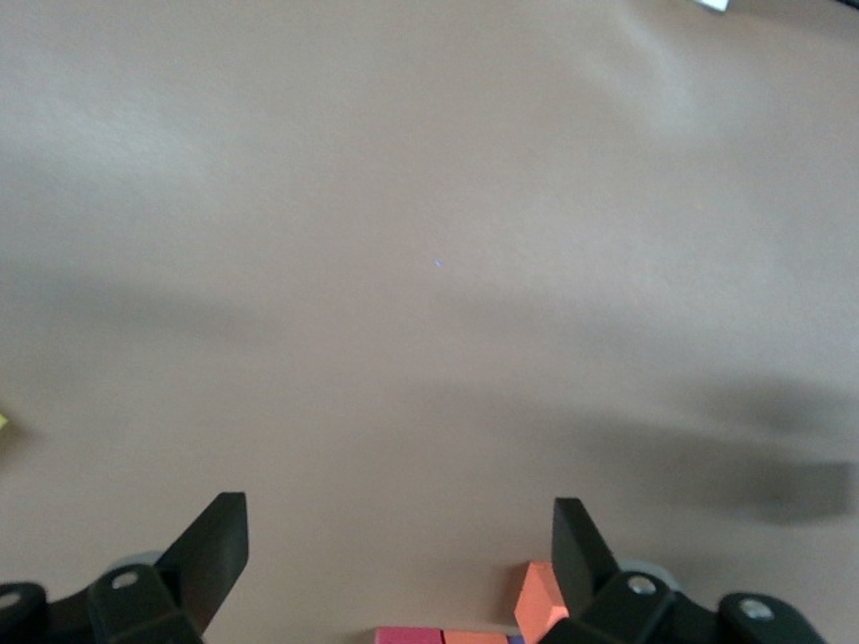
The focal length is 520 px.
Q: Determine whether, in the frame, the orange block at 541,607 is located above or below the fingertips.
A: below
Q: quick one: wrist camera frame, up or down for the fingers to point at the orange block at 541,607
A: down
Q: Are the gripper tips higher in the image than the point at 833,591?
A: yes
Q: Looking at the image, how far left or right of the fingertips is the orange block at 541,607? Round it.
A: 4 in to the right
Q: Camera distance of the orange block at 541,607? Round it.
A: 18 in
